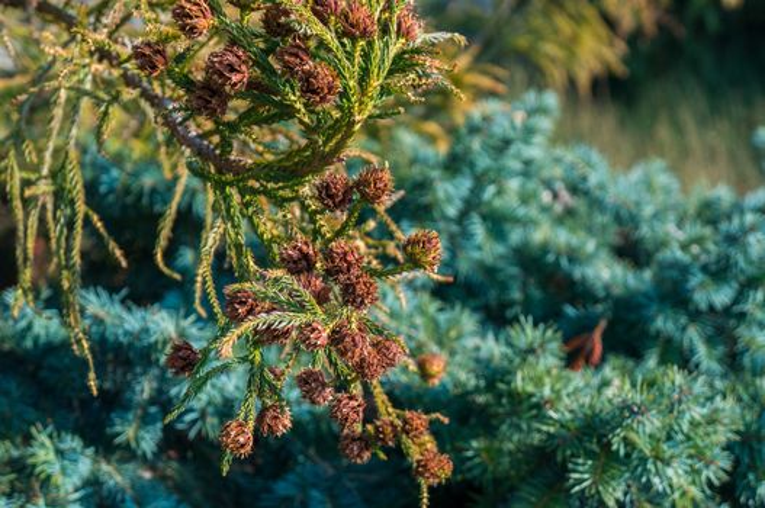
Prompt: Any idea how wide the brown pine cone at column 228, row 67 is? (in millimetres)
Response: It's about 18 millimetres across.

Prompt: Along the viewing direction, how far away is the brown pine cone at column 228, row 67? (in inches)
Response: Around 22.9 inches.

